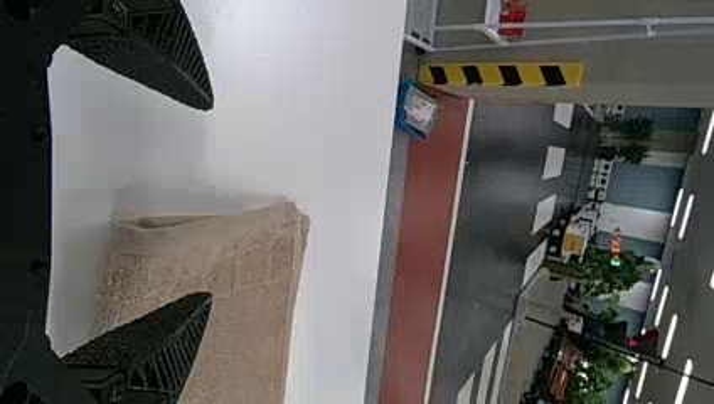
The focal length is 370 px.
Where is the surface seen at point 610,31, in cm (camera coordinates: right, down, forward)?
(103.0, -69.0, 146.8)

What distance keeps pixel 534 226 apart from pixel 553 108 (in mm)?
1943

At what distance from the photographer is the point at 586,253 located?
8.481m

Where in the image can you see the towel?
[253, 278]

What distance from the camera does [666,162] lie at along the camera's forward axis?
11801mm

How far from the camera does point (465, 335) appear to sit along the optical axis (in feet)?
12.882

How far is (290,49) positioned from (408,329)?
258.5 cm

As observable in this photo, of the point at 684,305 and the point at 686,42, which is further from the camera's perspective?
the point at 684,305

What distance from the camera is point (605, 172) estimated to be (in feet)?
41.441

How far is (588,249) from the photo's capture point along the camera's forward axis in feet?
28.547

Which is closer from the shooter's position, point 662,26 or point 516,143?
point 662,26

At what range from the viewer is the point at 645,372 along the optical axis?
9836 mm

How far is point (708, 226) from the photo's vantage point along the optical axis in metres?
7.576

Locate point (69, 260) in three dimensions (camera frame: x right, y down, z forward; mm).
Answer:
(-175, 36, 220)

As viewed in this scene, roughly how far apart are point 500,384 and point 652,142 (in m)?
10.394

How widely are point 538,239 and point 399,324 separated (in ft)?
17.169

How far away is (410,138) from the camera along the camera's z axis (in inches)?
83.52
